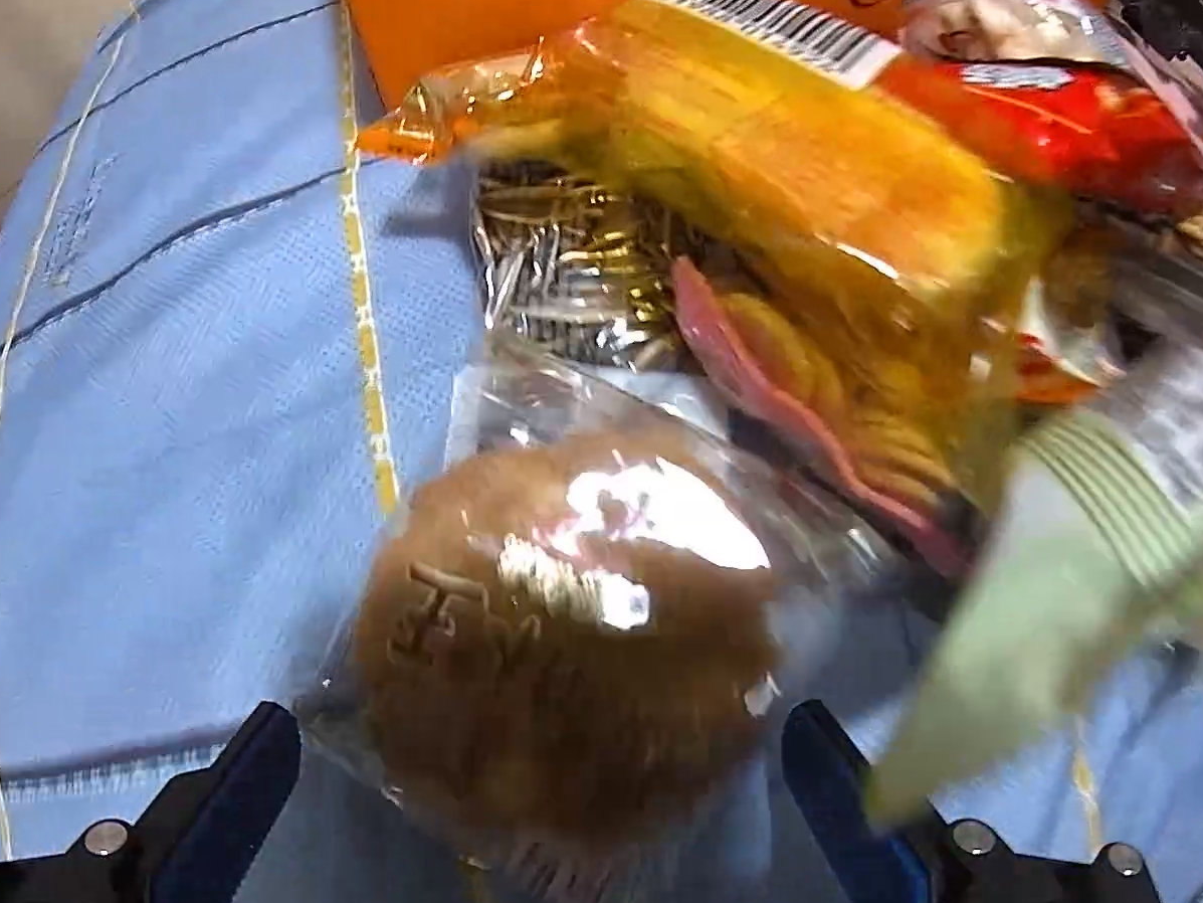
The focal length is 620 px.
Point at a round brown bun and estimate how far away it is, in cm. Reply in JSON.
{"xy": [567, 656], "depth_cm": 9.7}
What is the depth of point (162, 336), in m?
0.159
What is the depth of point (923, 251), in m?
0.067
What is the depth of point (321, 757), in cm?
12.6
